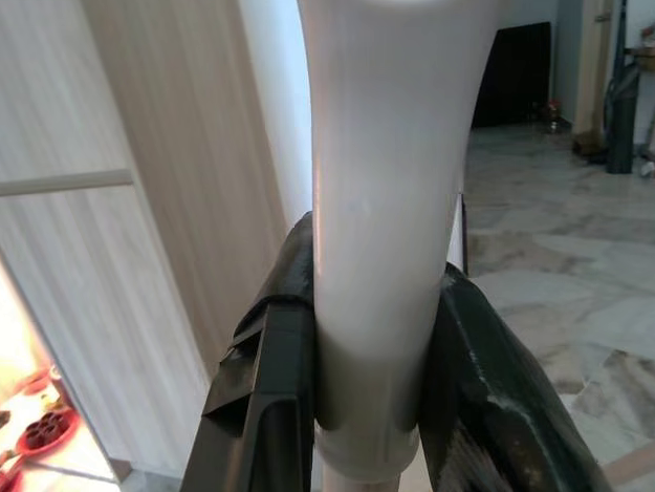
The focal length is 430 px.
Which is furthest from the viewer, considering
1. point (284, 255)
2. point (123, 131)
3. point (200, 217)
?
point (200, 217)

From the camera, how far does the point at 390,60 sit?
0.201 ft

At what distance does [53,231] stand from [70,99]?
0.262 meters

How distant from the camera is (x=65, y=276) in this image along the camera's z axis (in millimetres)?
794

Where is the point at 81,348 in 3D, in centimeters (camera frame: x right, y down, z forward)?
(-50.6, 21.1, 88.2)

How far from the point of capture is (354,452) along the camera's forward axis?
81mm

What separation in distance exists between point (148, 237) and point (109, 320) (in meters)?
0.240

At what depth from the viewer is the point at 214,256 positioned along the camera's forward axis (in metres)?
0.823

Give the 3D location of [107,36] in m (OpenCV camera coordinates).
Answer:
(-0.298, -0.284, 0.580)

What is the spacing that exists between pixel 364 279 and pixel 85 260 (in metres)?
0.818

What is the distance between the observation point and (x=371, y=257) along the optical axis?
60mm

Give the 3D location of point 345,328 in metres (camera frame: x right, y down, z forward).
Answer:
(0.003, 0.013, 0.066)

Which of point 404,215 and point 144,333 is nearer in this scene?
point 404,215

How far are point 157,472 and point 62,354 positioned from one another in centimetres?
41.3

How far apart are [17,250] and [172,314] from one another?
335 mm

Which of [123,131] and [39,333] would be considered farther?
[39,333]

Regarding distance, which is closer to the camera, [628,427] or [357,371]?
[357,371]

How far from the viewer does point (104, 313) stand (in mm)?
805

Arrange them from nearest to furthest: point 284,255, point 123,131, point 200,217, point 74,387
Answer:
1. point 284,255
2. point 123,131
3. point 200,217
4. point 74,387

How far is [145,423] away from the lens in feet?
3.059

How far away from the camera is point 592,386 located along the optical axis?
1147 millimetres

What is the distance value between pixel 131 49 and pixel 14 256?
1.559 ft

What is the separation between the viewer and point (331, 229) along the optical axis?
0.061m
